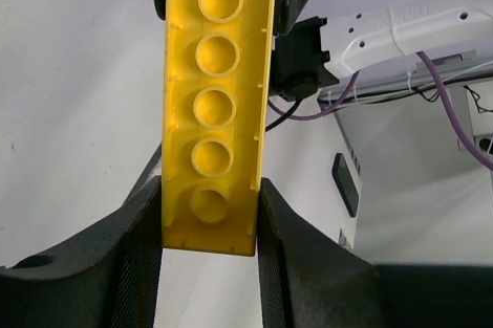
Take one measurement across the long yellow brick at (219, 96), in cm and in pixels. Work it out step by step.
Physical size ≈ 3.0 cm
Edges: (165, 93), (265, 99)
Size in pixels = sqrt((265 - 165)^2 + (99 - 93)^2) = 100 px
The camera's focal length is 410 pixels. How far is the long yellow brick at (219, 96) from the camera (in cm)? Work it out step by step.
Depth = focal length * physical size / size in pixels = 410 * 3.0 / 100 = 12.3 cm
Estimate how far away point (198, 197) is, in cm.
13.1
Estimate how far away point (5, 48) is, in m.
0.306
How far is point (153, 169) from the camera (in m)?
0.423
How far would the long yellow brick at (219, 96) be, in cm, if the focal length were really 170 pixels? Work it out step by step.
Depth = focal length * physical size / size in pixels = 170 * 3.0 / 100 = 5.1 cm
